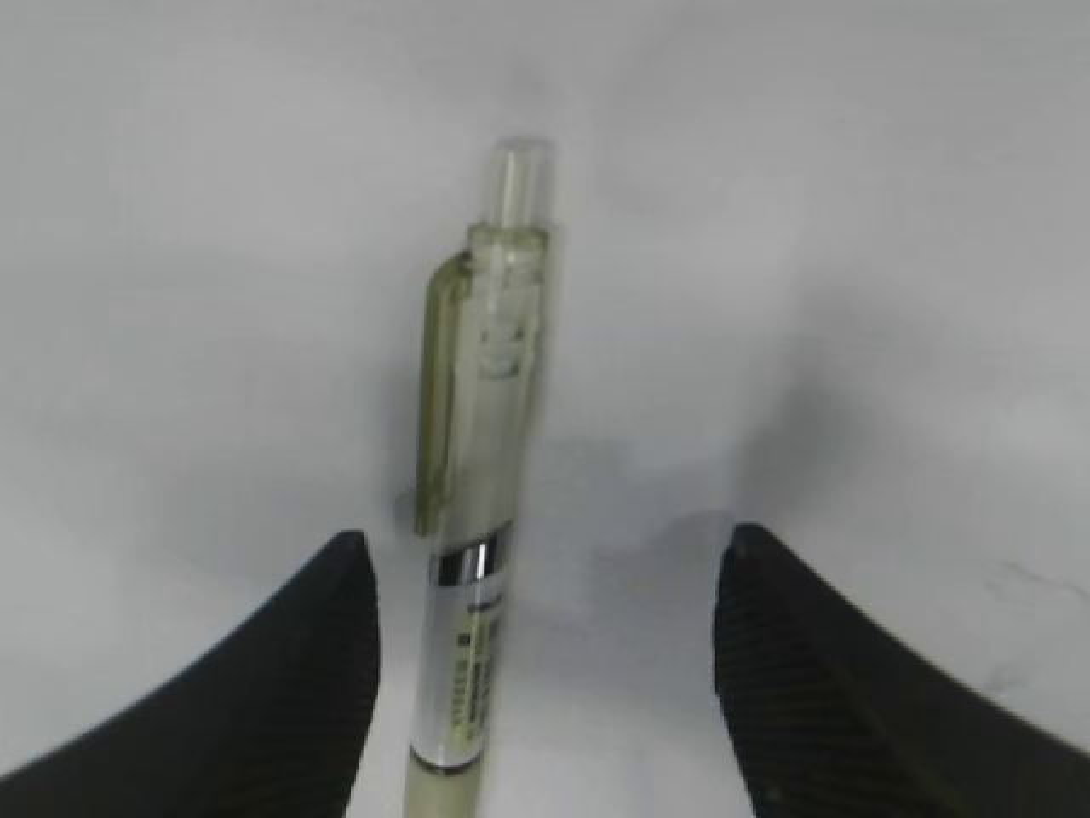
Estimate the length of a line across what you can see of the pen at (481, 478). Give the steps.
Real size ≈ 1.6 cm
Edges: (415, 474), (522, 481)
Apparent size = √((522 - 415)² + (481 - 474)²) = 107 px
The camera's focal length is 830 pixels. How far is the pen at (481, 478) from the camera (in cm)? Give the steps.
Depth = focal length × real size / apparent size = 830 × 1.6 / 107 = 12.4 cm
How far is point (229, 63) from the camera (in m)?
0.11
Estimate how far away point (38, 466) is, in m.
0.14
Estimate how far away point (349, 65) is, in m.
0.11
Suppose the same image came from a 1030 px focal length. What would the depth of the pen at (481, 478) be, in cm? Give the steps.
Depth = focal length × real size / apparent size = 1030 × 1.6 / 107 = 15.4 cm
